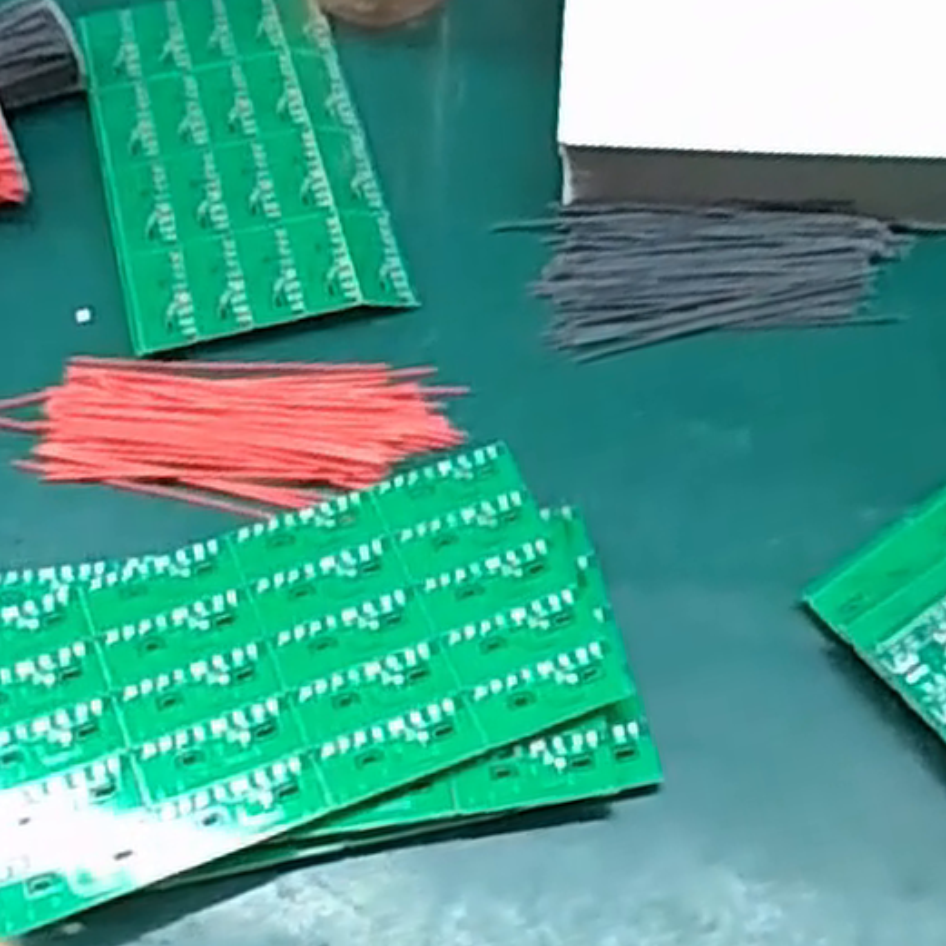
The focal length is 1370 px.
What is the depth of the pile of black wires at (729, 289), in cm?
51.6
